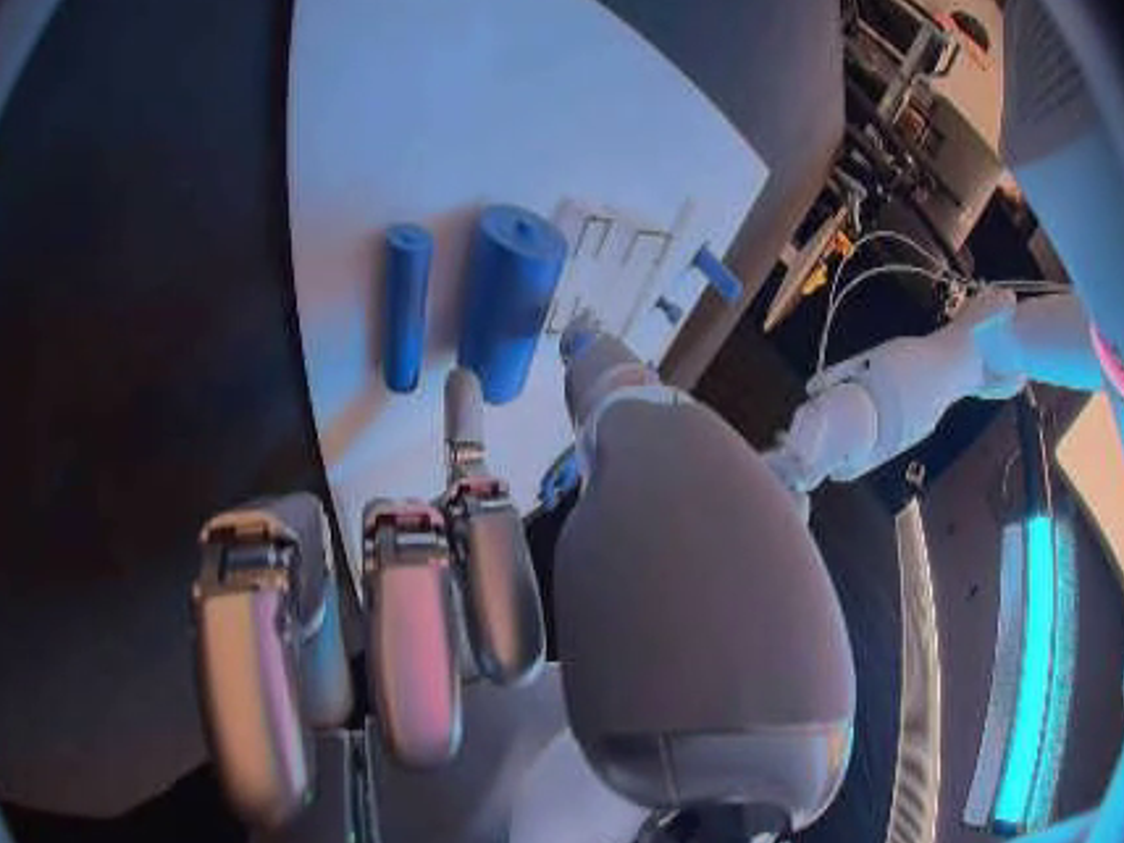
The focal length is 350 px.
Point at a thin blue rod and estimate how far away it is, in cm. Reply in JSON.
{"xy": [408, 305], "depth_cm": 10.3}
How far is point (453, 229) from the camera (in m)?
0.114
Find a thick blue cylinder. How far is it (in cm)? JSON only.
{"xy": [510, 300], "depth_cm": 11.8}
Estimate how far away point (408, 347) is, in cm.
11.4
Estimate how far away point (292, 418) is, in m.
0.116
